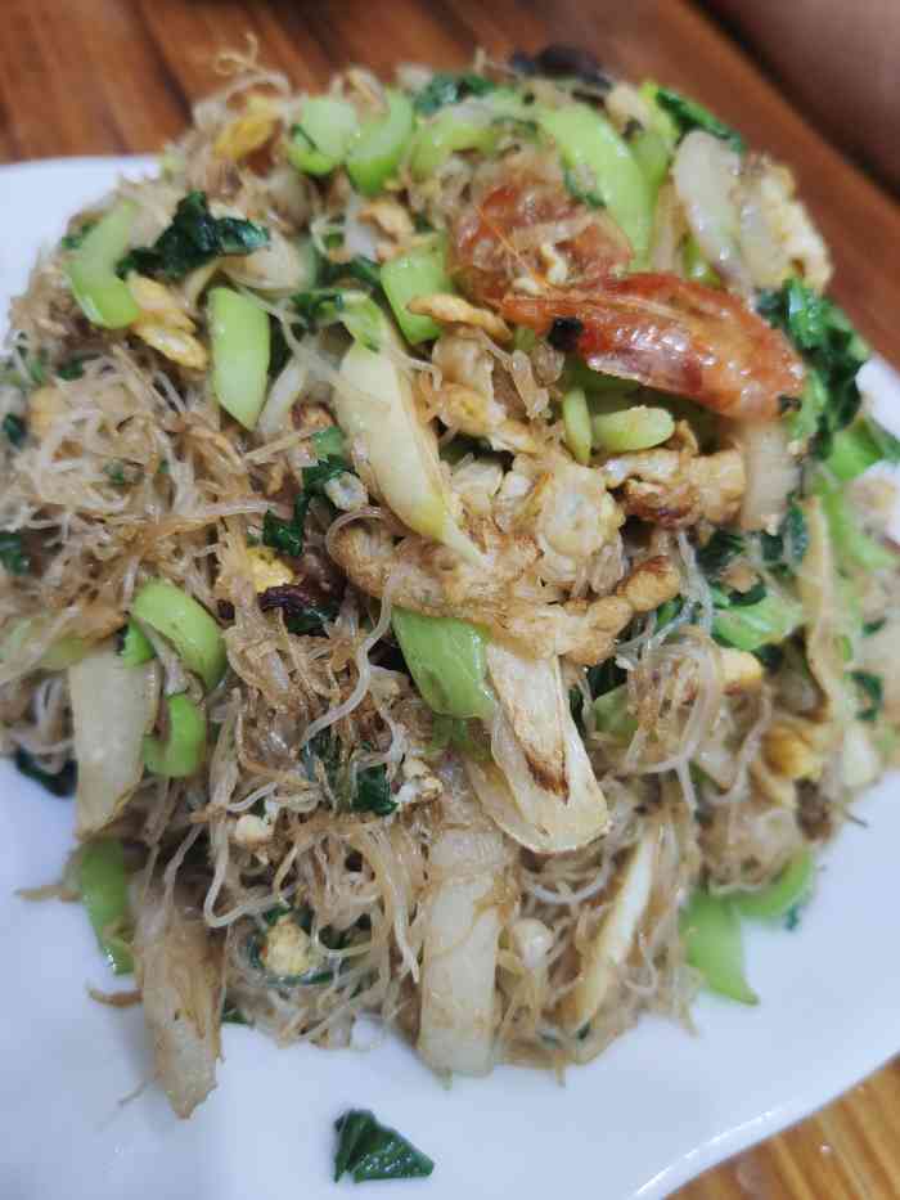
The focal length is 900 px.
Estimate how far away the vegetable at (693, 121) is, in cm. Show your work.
Endpoints: (653, 95), (740, 151)
Physical size ≈ 2.2 cm
Size in pixels = √((740 − 653)² + (151 − 95)²) = 103 px
Depth = focal length × physical size ÷ size in pixels = 900 × 2.2 ÷ 103 = 19.2 cm
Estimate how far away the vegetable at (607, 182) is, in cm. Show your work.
Endpoints: (539, 105), (647, 253)
Physical size ≈ 3.3 cm
Size in pixels = √((647 − 539)² + (253 − 105)²) = 183 px
Depth = focal length × physical size ÷ size in pixels = 900 × 3.3 ÷ 183 = 16.2 cm
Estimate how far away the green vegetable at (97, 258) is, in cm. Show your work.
Endpoints: (114, 203), (120, 329)
Physical size ≈ 2.4 cm
Size in pixels = √((120 − 114)² + (329 − 203)²) = 126 px
Depth = focal length × physical size ÷ size in pixels = 900 × 2.4 ÷ 126 = 17.1 cm
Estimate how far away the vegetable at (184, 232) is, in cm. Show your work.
Endpoints: (117, 273), (250, 219)
Physical size ≈ 2.6 cm
Size in pixels = √((250 − 117)² + (273 − 219)²) = 144 px
Depth = focal length × physical size ÷ size in pixels = 900 × 2.6 ÷ 144 = 16.2 cm
